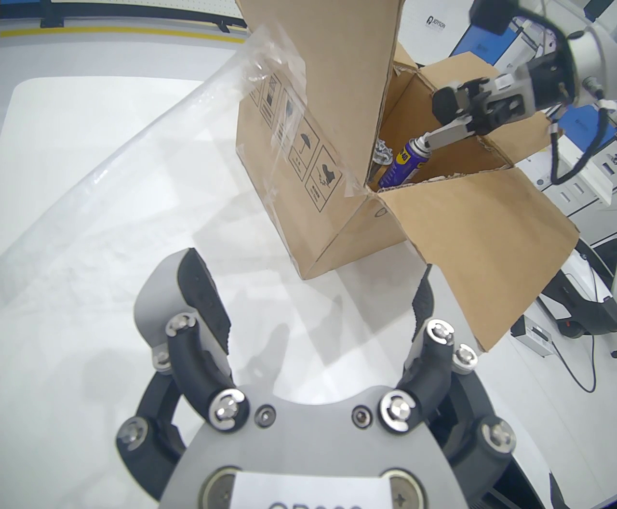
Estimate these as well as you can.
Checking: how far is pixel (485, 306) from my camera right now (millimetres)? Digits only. 145
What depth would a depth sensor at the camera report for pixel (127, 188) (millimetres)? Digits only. 269
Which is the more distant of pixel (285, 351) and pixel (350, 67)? pixel (285, 351)
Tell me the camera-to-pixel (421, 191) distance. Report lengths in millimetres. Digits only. 178
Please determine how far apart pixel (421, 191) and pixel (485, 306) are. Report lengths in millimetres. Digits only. 93
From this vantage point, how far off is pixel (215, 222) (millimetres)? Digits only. 287
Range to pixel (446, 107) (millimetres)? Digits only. 311
